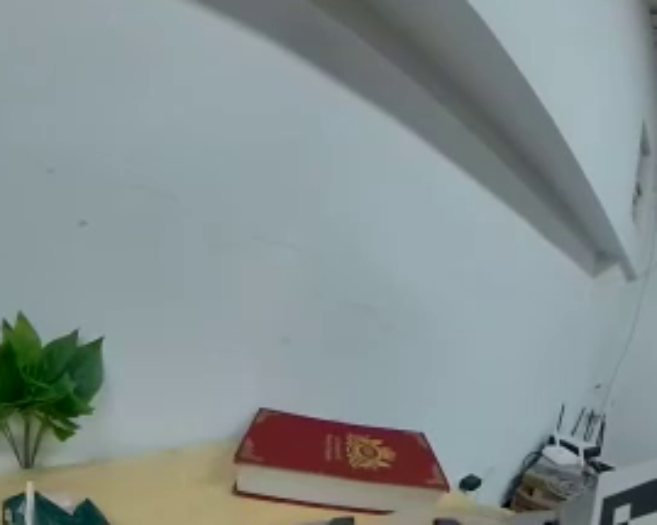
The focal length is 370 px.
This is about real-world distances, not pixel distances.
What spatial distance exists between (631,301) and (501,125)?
2.088 meters

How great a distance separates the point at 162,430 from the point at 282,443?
0.177 m

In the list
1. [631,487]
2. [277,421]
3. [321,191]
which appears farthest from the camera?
[321,191]

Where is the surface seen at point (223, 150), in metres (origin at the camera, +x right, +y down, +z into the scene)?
(-0.143, -0.154, 0.510)

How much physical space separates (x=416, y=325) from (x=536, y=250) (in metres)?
0.673

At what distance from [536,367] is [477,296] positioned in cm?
70.7

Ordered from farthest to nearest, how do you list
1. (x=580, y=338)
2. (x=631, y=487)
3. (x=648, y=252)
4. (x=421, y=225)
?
(x=648, y=252) > (x=580, y=338) > (x=421, y=225) > (x=631, y=487)

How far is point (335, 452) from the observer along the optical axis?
46.3 cm

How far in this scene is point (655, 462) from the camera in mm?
103

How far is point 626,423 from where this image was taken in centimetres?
180.7

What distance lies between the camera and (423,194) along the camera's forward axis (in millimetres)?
768

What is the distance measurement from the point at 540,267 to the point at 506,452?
0.820 m

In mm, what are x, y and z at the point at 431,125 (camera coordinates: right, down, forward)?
(206, -294, 757)

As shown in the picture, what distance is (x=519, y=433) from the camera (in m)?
1.368

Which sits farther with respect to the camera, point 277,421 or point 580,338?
point 580,338

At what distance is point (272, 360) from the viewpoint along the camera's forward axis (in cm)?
58.7

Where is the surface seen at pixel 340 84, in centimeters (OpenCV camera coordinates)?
(1.4, -29.8, 60.9)

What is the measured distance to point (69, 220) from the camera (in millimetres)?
404

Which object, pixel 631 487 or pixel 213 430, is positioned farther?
pixel 213 430

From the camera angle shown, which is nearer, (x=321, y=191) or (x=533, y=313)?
(x=321, y=191)

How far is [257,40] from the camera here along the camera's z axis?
0.515 m

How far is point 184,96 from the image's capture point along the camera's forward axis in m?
0.469

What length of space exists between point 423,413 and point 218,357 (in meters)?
0.585
